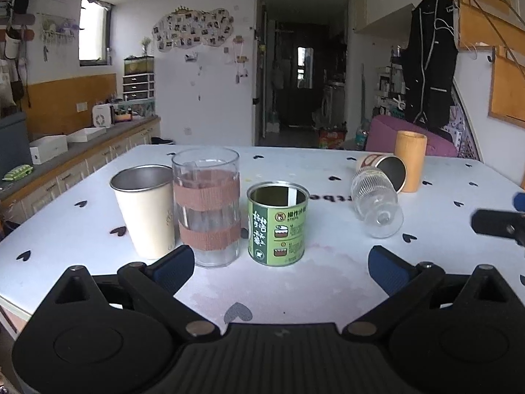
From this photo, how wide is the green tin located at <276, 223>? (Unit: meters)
0.066 meters.
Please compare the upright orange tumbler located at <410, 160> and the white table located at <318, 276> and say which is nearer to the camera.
The white table.
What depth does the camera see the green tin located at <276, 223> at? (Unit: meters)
0.299 meters.
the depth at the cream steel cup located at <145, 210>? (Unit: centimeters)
27.9 centimeters.
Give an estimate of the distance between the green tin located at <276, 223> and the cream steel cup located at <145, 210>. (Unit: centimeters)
14.8 centimeters.
